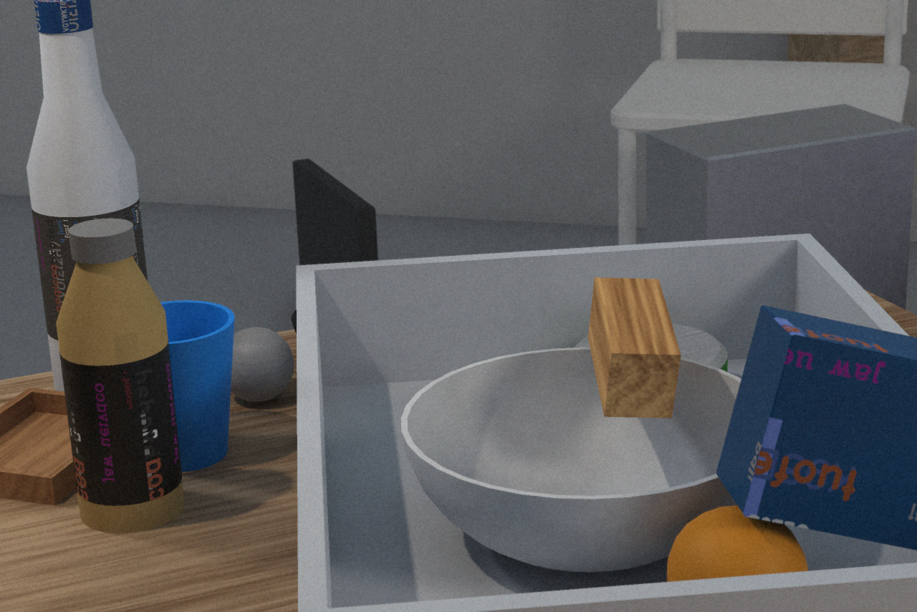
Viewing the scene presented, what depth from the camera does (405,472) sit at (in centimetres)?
86.6

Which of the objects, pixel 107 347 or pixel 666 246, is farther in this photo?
pixel 666 246

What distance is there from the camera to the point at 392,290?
961 millimetres

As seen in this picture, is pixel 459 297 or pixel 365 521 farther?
pixel 459 297

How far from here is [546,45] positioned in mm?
3489

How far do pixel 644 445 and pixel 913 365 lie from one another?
0.695 ft

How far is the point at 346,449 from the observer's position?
89.5 centimetres

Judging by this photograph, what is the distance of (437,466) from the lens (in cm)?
73.2

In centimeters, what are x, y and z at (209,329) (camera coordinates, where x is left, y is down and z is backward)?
(13.4, 1.3, -90.5)

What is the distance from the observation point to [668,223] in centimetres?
234.4

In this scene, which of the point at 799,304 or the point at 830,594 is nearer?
the point at 830,594

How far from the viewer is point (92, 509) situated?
2.694 feet

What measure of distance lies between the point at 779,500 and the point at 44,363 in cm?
243.5

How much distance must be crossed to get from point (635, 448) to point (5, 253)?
290.9 cm

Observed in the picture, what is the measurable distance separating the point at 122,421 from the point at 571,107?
278.8 cm

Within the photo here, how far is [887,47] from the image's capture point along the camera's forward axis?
2.822 metres

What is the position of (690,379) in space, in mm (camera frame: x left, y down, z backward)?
(-116, 37, -836)

